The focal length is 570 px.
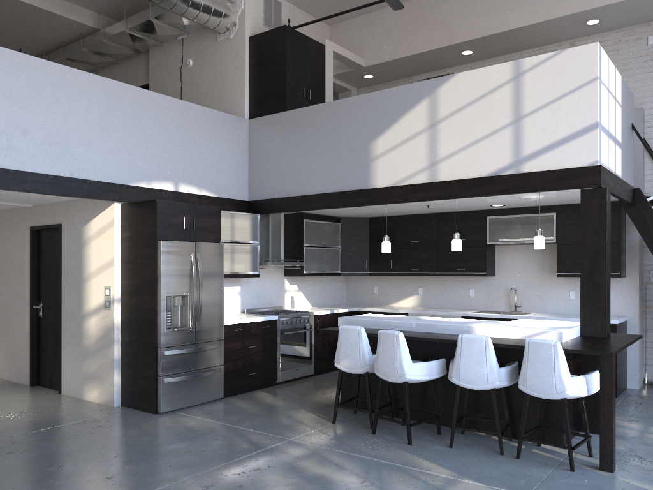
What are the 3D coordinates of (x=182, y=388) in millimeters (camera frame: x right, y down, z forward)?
(-1496, 1405, 5882)

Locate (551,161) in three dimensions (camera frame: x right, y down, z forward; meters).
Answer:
(2.11, -0.87, 5.29)

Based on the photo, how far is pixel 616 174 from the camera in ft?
18.9

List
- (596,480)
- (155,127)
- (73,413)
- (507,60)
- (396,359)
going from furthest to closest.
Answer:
(507,60), (155,127), (73,413), (396,359), (596,480)

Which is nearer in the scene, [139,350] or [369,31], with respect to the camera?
[139,350]

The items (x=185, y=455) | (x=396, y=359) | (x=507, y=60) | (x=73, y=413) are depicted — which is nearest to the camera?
(x=185, y=455)

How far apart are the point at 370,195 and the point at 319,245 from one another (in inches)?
81.0

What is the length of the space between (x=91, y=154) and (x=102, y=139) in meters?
0.22

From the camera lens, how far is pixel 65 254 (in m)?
6.66

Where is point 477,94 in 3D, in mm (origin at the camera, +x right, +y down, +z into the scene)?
(1532, -1620, 5742)

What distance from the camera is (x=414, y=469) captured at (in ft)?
13.6

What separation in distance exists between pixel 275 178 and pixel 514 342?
3910 millimetres

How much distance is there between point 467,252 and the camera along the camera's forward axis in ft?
25.8

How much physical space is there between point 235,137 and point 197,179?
2.98ft

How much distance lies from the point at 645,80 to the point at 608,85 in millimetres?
2360

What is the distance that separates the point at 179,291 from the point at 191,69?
158 inches

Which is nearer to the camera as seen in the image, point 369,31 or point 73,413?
point 73,413

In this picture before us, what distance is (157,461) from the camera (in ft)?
14.1

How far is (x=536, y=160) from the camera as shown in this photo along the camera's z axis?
537 cm

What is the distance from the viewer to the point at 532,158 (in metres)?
5.40

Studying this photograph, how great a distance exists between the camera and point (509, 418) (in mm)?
4838

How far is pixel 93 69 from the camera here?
388 inches

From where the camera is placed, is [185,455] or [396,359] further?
[396,359]
